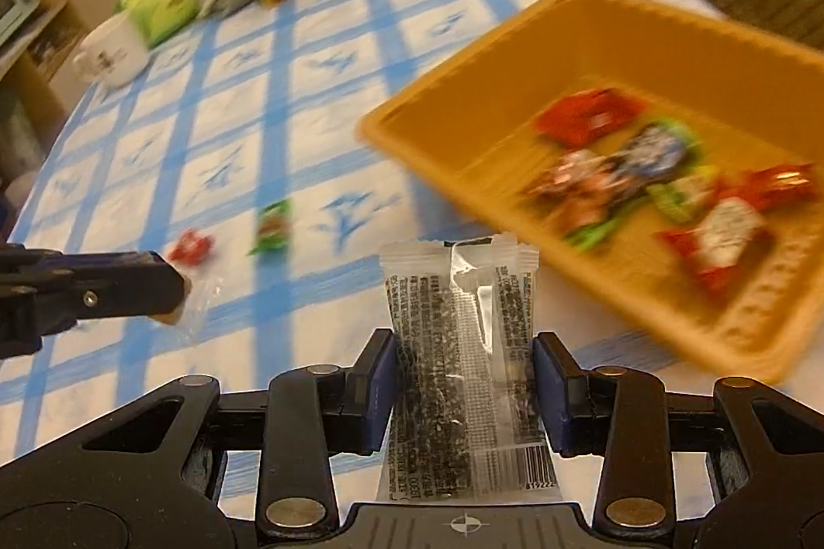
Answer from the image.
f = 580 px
If the left and right halves of the photo were swapped, would the red candy at (580, 119) end up in the right half?
No.
Which way must the camera pan, right or left, for the orange tray at (761, 98) to leave the frame without ever passing the middle?
Left.
Would the red candy at (580, 119) have to move rightward in the picture to reach its centre?
No.
